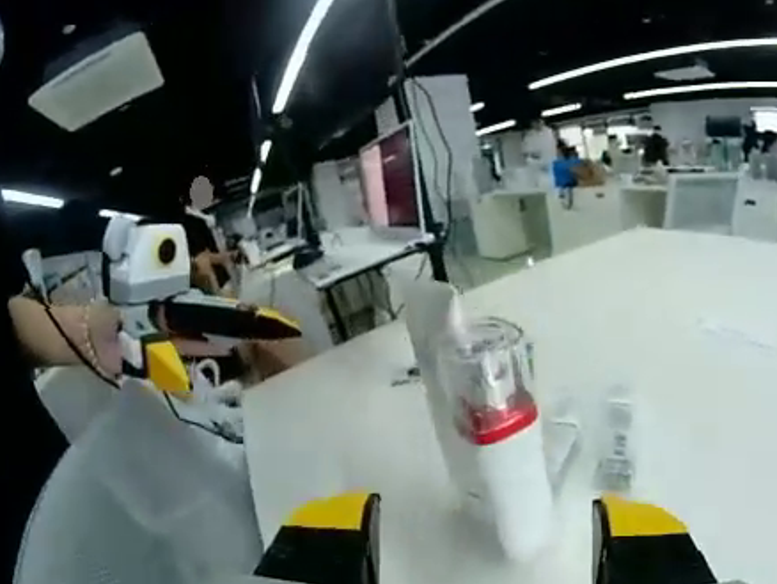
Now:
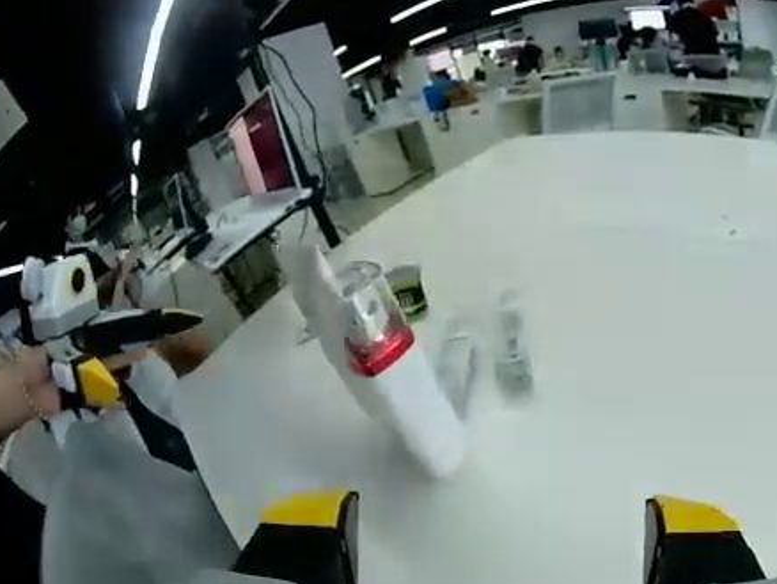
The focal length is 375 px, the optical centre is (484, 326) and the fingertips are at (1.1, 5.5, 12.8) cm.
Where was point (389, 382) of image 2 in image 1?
[493, 453]
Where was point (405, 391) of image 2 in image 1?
[506, 465]
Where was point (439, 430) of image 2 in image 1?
[528, 512]
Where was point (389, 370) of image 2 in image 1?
[501, 442]
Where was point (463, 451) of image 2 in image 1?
[545, 538]
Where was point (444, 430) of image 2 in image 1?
[534, 513]
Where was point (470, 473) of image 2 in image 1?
[546, 561]
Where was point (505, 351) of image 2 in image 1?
[612, 446]
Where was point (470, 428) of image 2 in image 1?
[559, 516]
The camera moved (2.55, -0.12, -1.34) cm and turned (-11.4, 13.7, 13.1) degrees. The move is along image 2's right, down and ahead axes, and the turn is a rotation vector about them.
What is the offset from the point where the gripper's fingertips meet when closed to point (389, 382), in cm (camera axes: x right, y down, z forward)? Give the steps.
In image 1: (493, 453)
Lens distortion: too large to triangulate
Depth by eye: about 19.8 cm
Right of the camera: about -5.2 cm
Down from the camera: about 3.1 cm
From the fingertips = (right, down, depth) - fingertips = (-5.2, 3.1, 19.8) - (1.1, 5.5, 12.8) = (-6.3, -2.4, 7.0) cm
Would closing now pinch that exact spot? no
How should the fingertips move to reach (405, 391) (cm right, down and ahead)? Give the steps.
In image 1: (506, 465)
Lens distortion: too large to triangulate
Depth by eye: about 20.6 cm
Right of the camera: about -4.5 cm
Down from the camera: about 3.7 cm
From the fingertips = (right, down, depth) - fingertips = (-4.5, 3.7, 20.6) - (1.1, 5.5, 12.8) = (-5.6, -1.8, 7.8) cm
Would closing now pinch that exact spot? no
